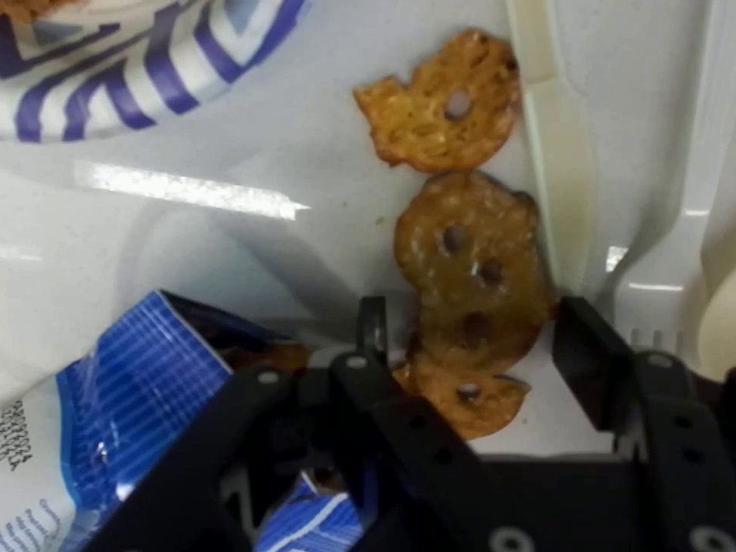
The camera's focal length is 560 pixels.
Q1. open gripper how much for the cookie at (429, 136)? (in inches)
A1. 1.6 inches

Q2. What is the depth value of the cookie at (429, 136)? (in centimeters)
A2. 14.9 centimeters

